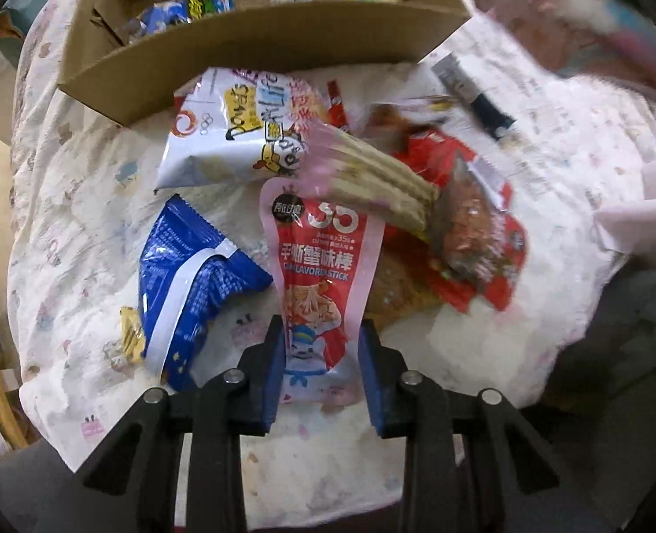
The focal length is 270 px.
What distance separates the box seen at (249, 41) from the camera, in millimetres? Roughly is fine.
118 mm.
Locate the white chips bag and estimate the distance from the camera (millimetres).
(236, 129), 122 mm
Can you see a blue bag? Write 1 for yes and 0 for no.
1
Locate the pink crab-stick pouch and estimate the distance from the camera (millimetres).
(324, 283), 111 mm
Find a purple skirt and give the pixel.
Not found.
